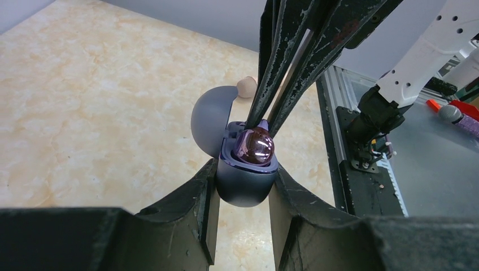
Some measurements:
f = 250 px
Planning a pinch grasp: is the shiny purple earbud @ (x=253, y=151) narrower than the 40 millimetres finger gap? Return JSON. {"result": true}
